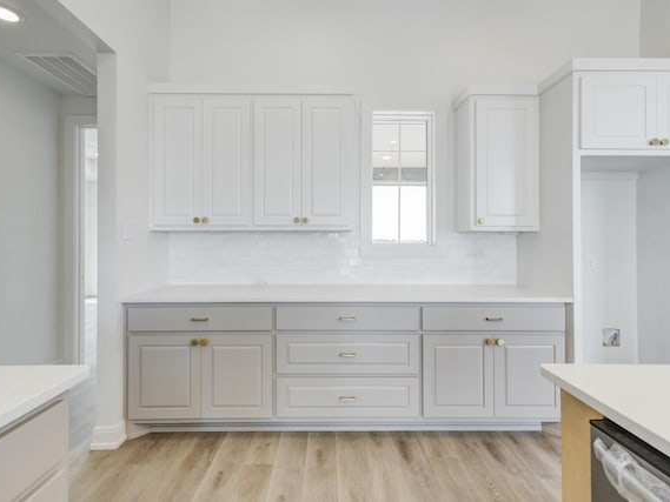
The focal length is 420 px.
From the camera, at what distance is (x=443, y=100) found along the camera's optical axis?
3.28 metres

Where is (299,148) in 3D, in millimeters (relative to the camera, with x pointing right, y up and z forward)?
(-250, 720, 2929)

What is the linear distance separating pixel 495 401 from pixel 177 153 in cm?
266

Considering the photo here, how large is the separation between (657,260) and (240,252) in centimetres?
302

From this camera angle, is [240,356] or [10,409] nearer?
[10,409]

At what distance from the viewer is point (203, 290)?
2.88 meters

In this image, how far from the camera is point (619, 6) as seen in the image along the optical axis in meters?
3.32

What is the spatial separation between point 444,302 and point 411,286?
0.63 m

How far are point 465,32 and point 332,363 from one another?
2725 mm

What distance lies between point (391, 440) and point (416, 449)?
0.17 meters

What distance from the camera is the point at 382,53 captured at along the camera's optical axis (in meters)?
3.28

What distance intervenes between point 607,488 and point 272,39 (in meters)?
3.38

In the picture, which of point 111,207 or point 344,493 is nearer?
point 344,493

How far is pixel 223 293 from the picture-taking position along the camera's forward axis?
9.02 feet

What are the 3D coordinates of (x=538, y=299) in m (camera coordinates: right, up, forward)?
(1.25, -0.30, 2.59)

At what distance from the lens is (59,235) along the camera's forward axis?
3.73 m

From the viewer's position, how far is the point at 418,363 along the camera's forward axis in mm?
2613

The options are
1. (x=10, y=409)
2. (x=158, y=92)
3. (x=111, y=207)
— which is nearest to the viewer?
(x=10, y=409)

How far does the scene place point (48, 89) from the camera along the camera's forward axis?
3601 mm

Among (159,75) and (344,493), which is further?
(159,75)

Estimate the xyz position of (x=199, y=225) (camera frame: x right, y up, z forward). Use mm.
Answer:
(-954, 182, 2917)

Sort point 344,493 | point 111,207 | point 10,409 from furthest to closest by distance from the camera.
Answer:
point 111,207 > point 344,493 > point 10,409

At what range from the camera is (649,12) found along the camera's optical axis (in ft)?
10.5
